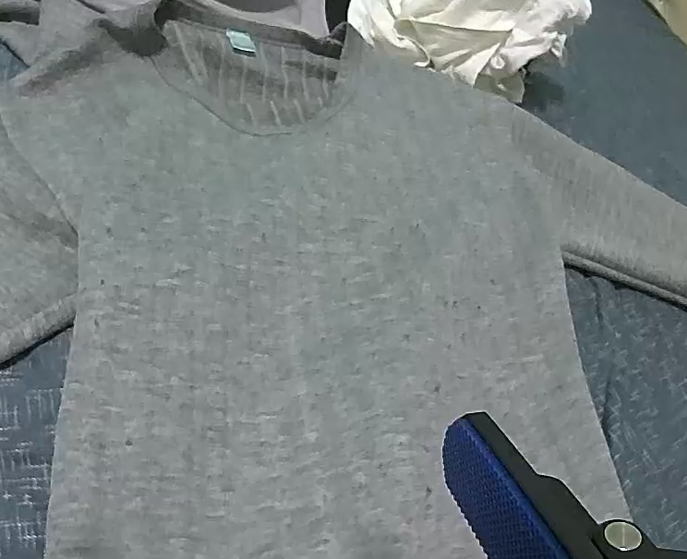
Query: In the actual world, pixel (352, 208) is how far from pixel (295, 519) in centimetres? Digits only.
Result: 20.5
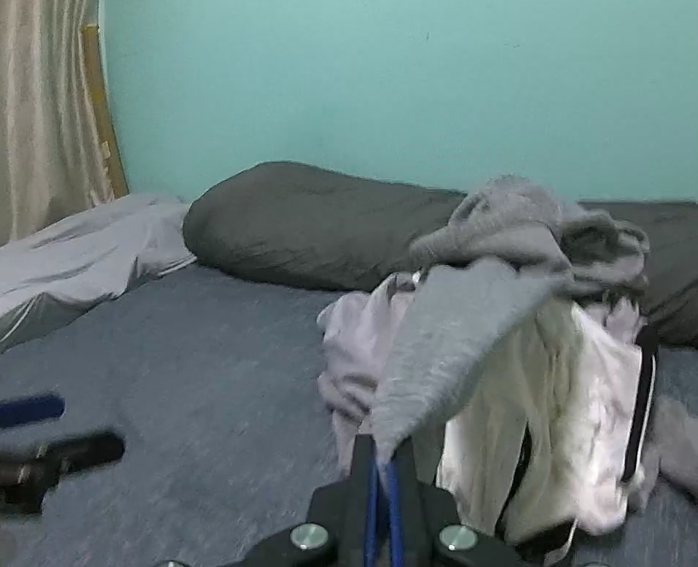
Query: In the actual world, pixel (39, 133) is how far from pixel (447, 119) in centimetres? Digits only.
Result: 159.3
